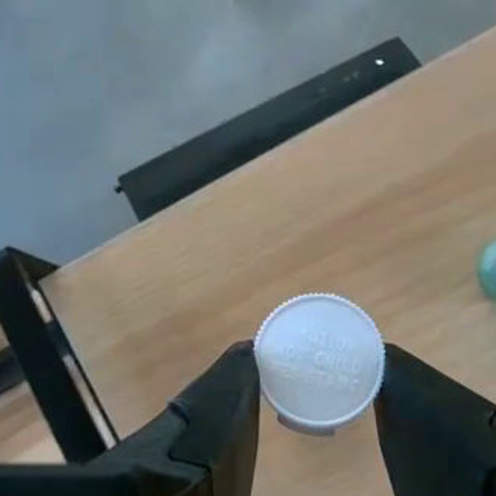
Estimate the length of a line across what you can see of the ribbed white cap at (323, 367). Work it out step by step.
Actual size: about 2.7 cm
Opposite edges: (284, 302), (354, 418)
Size in pixels = sqrt((354 - 284)^2 + (418 - 302)^2) = 135 px
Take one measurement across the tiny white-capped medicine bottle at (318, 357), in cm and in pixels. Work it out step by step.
Actual size: about 2.7 cm
Opposite edges: (284, 302), (355, 417)
Size in pixels = sqrt((355 - 284)^2 + (417 - 302)^2) = 135 px
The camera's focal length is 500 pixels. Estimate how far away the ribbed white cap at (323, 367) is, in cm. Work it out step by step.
Depth = focal length * actual size / size in pixels = 500 * 2.7 / 135 = 10.0 cm
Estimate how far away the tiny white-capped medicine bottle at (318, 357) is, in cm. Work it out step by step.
Depth = focal length * actual size / size in pixels = 500 * 2.7 / 135 = 10.0 cm
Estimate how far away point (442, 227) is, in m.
0.17
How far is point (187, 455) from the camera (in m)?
0.06
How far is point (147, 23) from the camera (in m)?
1.23
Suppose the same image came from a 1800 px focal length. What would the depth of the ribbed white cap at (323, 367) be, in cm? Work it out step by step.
Depth = focal length * actual size / size in pixels = 1800 * 2.7 / 135 = 36.0 cm
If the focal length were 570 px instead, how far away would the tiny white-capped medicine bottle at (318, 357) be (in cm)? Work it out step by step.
Depth = focal length * actual size / size in pixels = 570 * 2.7 / 135 = 11.4 cm
